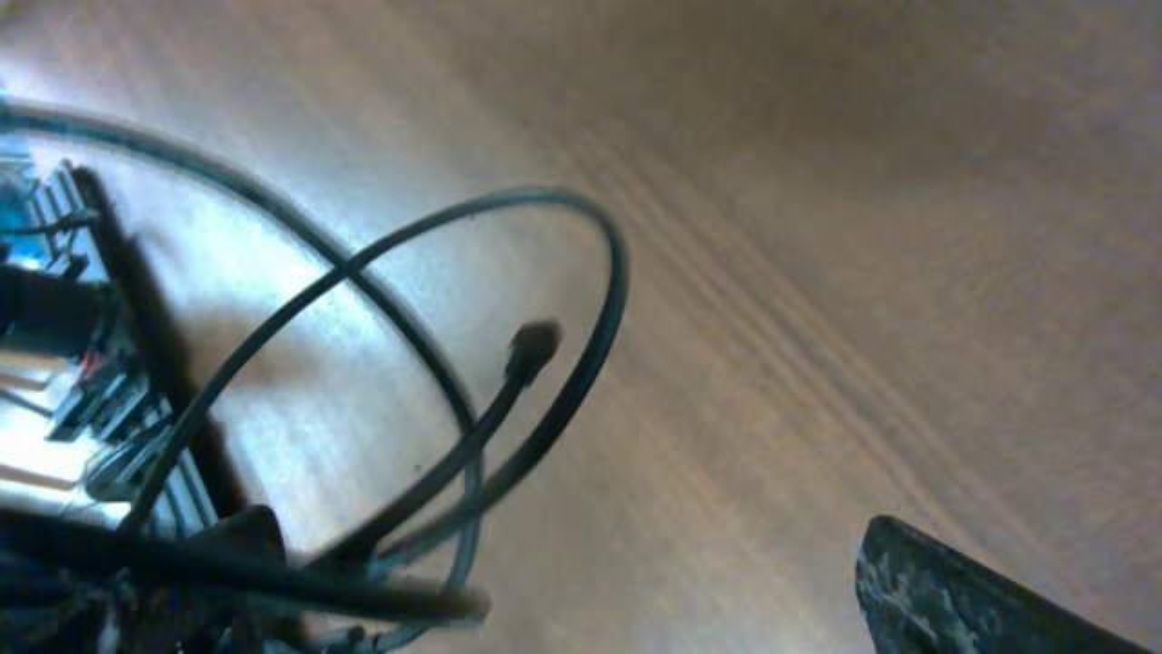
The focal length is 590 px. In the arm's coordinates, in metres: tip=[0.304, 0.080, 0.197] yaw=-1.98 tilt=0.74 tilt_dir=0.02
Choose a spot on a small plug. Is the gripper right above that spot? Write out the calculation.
Small plug: pixel (538, 335)
Where the gripper would land: (732, 493)
Offset right in the picture ≈ -0.105 m
Offset up in the picture ≈ 0.086 m
Picture right, in the arm's axes = (cos(yaw), sin(yaw)) = (cos(-1.98), sin(-1.98)) = (-0.398, -0.917)
Picture up, in the arm's axes = (-sin(yaw), cos(yaw)) = (0.917, -0.398)
Move = offset right · picture right + offset up · picture up = -0.105 · (-0.398, -0.917) + 0.086 · (0.917, -0.398) = (0.121, 0.062) m
Goal = tip + move = (0.304, 0.080) + (0.121, 0.062) = (0.425, 0.142) m
Length of the move = √(0.121² + 0.062²) = 0.136 m
Lined up (within 0.02 m)? 0.136 ≥ 0.02, so no
